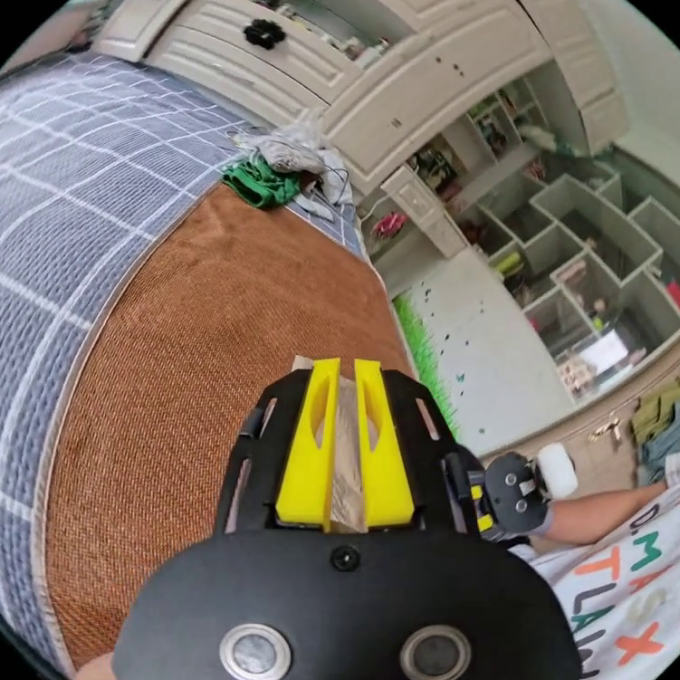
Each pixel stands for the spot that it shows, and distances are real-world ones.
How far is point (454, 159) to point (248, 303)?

Roughly 2.949 m.

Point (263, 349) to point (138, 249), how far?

Roughly 0.307 m.

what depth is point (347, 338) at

Roughly 0.687 m.

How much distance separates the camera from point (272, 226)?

Roughly 0.752 m.

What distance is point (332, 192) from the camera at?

Roughly 1.378 m.

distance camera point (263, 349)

Roughly 0.459 m.

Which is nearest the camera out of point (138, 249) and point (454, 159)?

Point (138, 249).

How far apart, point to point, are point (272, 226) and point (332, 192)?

Roughly 0.827 m.

